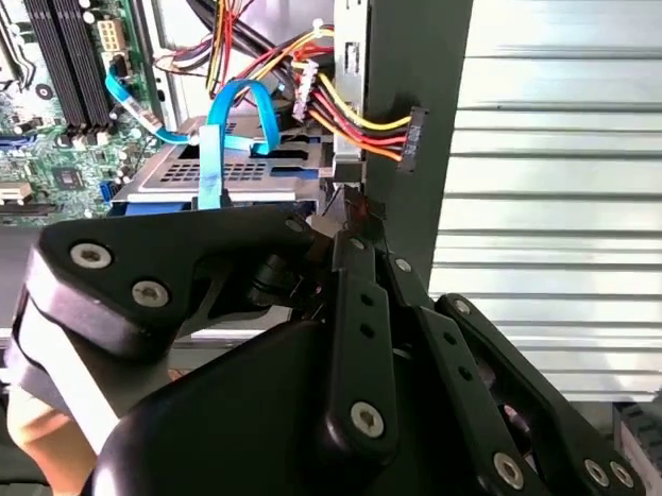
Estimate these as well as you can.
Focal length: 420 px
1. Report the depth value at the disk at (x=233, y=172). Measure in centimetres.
24.7 centimetres
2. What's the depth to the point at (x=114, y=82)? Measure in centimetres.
27.2 centimetres
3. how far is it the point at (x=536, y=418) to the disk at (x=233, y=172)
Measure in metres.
0.202 metres
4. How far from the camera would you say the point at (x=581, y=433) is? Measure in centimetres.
8.9 centimetres
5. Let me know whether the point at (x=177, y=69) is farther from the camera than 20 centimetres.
Yes
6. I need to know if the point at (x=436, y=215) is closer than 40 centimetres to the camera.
Yes
